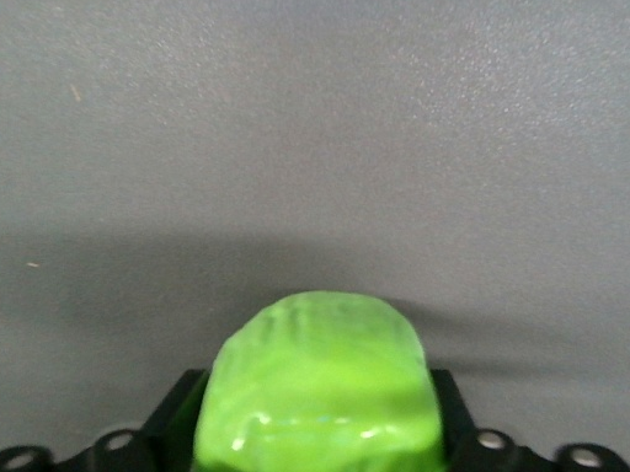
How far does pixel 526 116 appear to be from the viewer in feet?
0.493

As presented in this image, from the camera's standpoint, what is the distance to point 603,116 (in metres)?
0.148

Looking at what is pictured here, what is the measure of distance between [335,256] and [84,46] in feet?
0.356

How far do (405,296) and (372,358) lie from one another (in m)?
0.048

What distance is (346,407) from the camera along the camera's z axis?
106 mm

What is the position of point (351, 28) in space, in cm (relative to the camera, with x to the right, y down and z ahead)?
(1.2, -6.7, 15.2)

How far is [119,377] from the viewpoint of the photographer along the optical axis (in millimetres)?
171

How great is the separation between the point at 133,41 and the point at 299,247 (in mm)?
87

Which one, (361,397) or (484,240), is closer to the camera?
(361,397)

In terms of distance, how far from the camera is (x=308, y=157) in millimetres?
157

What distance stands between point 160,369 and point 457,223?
0.374 ft

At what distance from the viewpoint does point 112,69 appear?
0.522 feet

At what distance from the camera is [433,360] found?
161mm

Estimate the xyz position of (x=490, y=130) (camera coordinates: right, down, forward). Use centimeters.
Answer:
(5.7, -3.4, 15.2)

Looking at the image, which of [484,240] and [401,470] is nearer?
[401,470]

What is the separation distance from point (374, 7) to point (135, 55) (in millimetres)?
80

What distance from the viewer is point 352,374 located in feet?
0.365

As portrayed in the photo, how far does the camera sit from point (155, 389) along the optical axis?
0.559ft

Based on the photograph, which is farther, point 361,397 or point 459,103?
point 459,103

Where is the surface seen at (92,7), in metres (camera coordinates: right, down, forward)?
(-0.073, -0.075, 0.158)

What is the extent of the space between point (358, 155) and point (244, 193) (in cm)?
4.0
